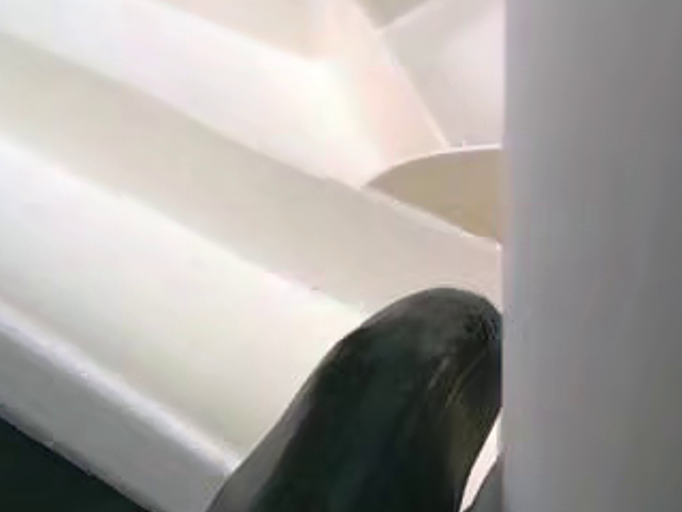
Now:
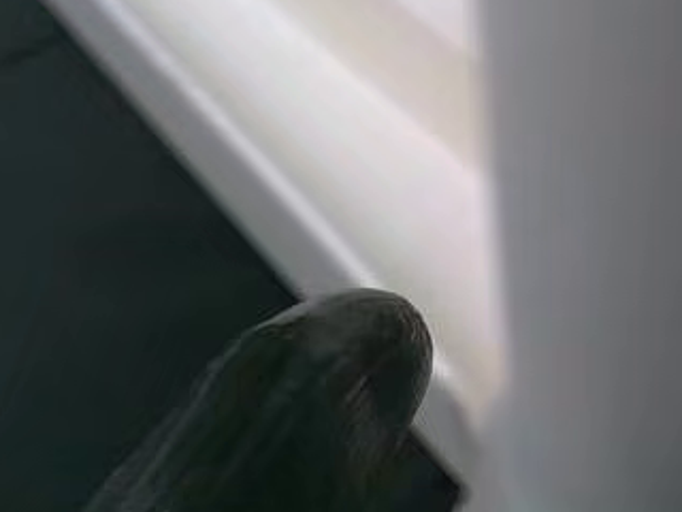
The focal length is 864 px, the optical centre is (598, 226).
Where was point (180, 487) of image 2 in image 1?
on the gripper
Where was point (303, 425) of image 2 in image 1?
on the gripper
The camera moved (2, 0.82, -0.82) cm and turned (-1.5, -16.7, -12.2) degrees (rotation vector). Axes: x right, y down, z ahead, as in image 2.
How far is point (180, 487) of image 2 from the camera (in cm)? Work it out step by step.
Match in image 1: it moves with the camera, so can't triangulate
Depth ≈ 6.0 cm
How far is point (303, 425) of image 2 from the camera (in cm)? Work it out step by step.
Match in image 1: it moves with the camera, so can't triangulate
Depth ≈ 6.8 cm
